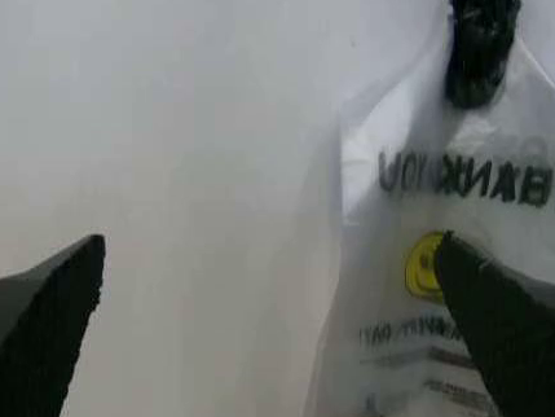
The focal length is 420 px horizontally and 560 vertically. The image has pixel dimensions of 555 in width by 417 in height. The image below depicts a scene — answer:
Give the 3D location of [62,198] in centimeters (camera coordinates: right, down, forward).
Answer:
(-27.1, -1.0, 50.7)

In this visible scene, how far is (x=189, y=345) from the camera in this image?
21.46 inches

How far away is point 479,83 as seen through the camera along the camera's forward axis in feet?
1.55

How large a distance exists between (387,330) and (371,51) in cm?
23.7

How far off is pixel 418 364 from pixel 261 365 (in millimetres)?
194

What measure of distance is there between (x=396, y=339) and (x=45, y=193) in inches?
17.65

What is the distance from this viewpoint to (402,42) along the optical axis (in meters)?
0.50

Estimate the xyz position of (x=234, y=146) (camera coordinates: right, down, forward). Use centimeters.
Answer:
(-5.2, -5.5, 50.6)

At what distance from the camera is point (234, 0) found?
48.0 centimetres

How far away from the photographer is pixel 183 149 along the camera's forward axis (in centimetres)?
50.3

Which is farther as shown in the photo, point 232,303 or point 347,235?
point 232,303

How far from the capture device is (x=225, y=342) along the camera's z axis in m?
0.55

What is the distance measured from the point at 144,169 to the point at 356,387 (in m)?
0.31

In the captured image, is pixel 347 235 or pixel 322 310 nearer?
pixel 347 235

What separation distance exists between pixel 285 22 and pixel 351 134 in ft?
0.41

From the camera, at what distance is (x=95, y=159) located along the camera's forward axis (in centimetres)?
50.1

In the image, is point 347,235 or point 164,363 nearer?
point 347,235

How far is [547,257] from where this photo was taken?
1.578 feet

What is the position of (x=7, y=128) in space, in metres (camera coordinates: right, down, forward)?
(-0.333, -0.075, 0.491)

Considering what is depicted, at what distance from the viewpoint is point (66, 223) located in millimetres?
512

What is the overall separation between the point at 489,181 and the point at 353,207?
0.17 meters
